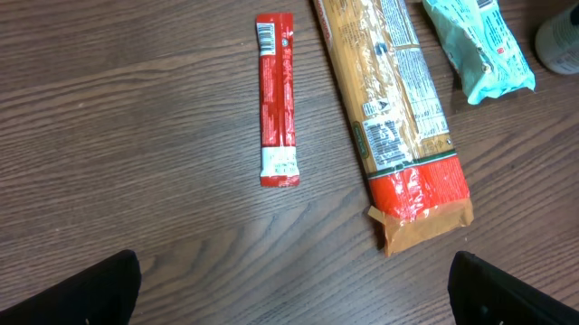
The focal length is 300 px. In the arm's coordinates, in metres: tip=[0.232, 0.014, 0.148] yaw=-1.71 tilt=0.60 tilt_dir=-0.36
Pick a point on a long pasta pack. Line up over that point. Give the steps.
Long pasta pack: pixel (419, 188)
Where the gripper would land: (262, 225)
Offset right in the image ≈ 0.129 m
Offset up in the image ≈ 0.032 m
Image right, in the arm's axes = (cos(yaw), sin(yaw)) = (cos(-1.71), sin(-1.71)) = (-0.139, -0.990)
Image up, in the arm's axes = (-sin(yaw), cos(yaw)) = (0.990, -0.139)
Move = offset right × image right + offset up × image up = 0.129 × (-0.139, -0.990) + 0.032 × (0.990, -0.139) = (0.014, -0.132) m
Target = tip + move = (0.232, 0.014) + (0.014, -0.132) = (0.246, -0.118) m
Distance to move = √(0.014² + (-0.132)²) = 0.133 m
Already lined up (within 0.02 m)? 0.133 ≥ 0.02, so no
